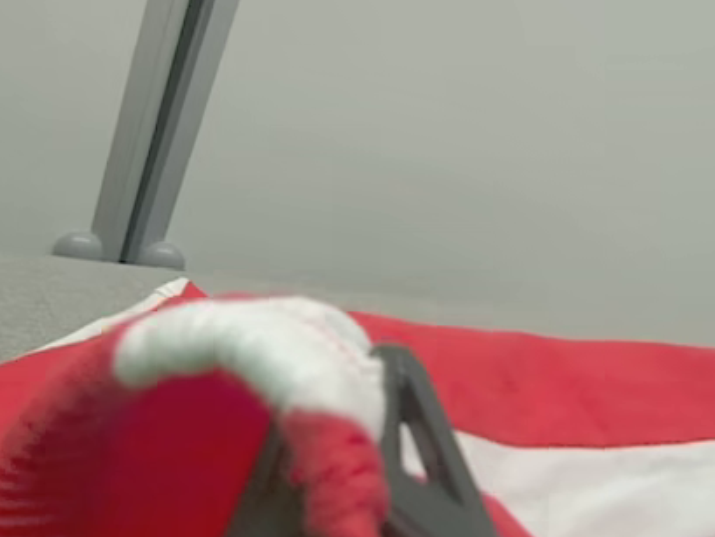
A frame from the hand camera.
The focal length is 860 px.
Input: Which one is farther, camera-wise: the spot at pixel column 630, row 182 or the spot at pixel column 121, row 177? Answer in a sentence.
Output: In terms of distance to the camera, between the spot at pixel column 630, row 182 and the spot at pixel column 121, row 177 the larger belongs to the spot at pixel column 630, row 182.
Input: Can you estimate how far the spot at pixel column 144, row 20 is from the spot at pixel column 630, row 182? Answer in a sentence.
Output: The spot at pixel column 630, row 182 and the spot at pixel column 144, row 20 sit about 54.3 cm from each other.
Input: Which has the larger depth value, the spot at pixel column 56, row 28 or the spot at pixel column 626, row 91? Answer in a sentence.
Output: Ranking the spot at pixel column 56, row 28 and the spot at pixel column 626, row 91 by depth, the farther comes out as the spot at pixel column 626, row 91.
